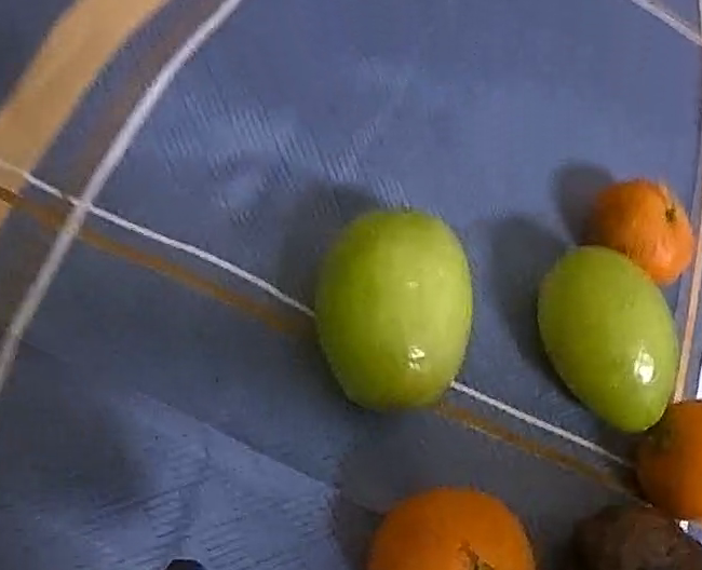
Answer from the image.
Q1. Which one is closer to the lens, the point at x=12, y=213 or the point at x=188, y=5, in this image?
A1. The point at x=12, y=213.

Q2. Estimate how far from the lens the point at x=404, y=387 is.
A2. 15.1 cm.

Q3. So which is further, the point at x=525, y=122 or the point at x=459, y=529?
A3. The point at x=525, y=122.

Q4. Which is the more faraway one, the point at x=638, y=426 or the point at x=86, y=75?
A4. The point at x=86, y=75.

